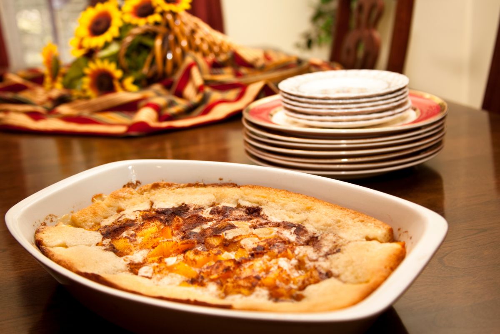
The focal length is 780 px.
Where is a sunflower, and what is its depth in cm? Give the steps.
Location: (51, 67)
Edge pixels: (49, 42), (53, 87)
Size in pixels = √((53 - 49)² + (87 - 42)²) = 45 px
Physical size ≈ 8.8 cm
Depth = focal length × physical size / size in pixels = 780 × 8.8 / 45 = 152.5 cm
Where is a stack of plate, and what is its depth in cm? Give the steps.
Location: (345, 124)
Edge pixels: (244, 128), (444, 121)
Size in pixels = √((444 - 244)² + (128 - 121)²) = 200 px
Physical size ≈ 23.7 cm
Depth = focal length × physical size / size in pixels = 780 × 23.7 / 200 = 92.4 cm
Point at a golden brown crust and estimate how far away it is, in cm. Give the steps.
Location: (230, 217)
Edge pixels: (37, 235), (402, 257)
Size in pixels = √((402 - 37)² + (257 - 235)²) = 366 px
Physical size ≈ 32.8 cm
Depth = focal length × physical size / size in pixels = 780 × 32.8 / 366 = 69.9 cm
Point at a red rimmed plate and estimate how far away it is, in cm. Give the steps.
Location: (420, 117)
Edge pixels: (246, 118), (445, 114)
Size in pixels = √((445 - 246)² + (118 - 114)²) = 199 px
Physical size ≈ 24.6 cm
Depth = focal length × physical size / size in pixels = 780 × 24.6 / 199 = 96.4 cm
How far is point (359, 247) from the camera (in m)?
0.673
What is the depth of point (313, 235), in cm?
70.8
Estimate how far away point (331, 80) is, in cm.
103.7
